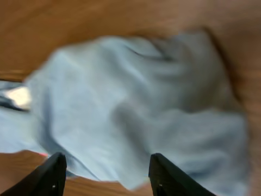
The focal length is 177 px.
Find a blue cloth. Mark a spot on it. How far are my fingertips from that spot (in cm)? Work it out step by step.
Where the fingertips would meet: at (106, 162), depth ≈ 9.5 cm
Blue cloth: at (131, 109), depth ≈ 16.0 cm
Ahead = object depth − fingertip depth = 16.0 − 9.5 = 6.5 cm
Right of the fingertips ≈ 2.2 cm
Down from the fingertips ≈ -2.4 cm
Total distance = √(ahead² + right² + down²) = √(6.5² + 2.2² + (-2.4)²) = 7.3 cm
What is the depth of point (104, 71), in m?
0.160
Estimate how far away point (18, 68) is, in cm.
26.3
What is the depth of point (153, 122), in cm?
15.5
